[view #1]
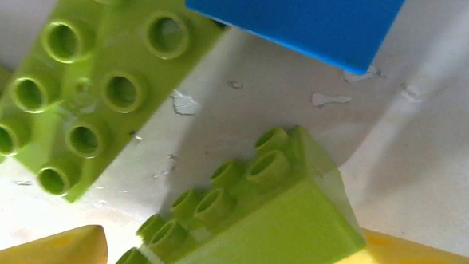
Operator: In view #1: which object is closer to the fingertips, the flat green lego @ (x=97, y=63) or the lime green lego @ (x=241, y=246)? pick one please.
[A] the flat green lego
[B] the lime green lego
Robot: B
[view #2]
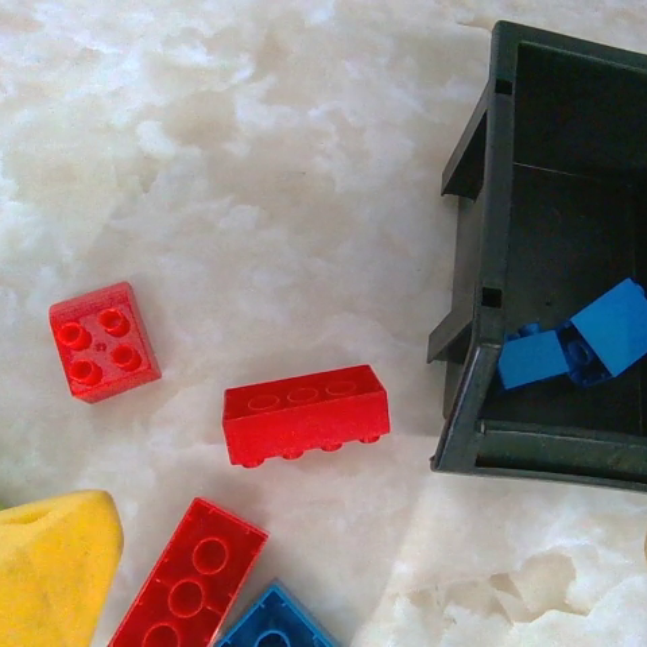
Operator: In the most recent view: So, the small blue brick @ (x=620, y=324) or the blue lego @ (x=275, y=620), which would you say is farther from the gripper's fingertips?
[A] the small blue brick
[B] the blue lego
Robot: A
